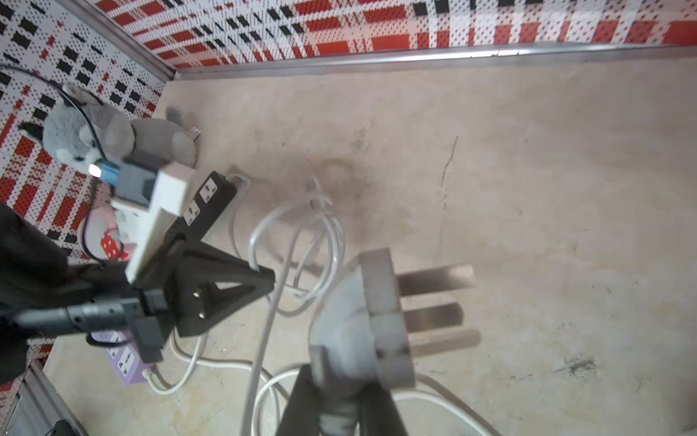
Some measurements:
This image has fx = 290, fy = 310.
**quick check: the black power strip at pixel <211, 198> or the three-pin plug at pixel <371, 324> closer to cam?
[A] the black power strip [B] the three-pin plug**
B

**Out of the surface at <22, 141> and the surface at <602, 87>, which one is the farther away?
[A] the surface at <22, 141> [B] the surface at <602, 87>**
A

**Depth-wise, which is further back, the surface at <269, 368> or the surface at <64, 186>?
[A] the surface at <64, 186> [B] the surface at <269, 368>**
A

**what depth is the surface at <433, 147> at
[A] 39 centimetres [B] 12 centimetres [C] 7 centimetres [D] 22 centimetres**
A

**From the viewpoint of this shot, is the surface at <459, 221> under 48 centimetres away?
[A] Yes [B] No**
A

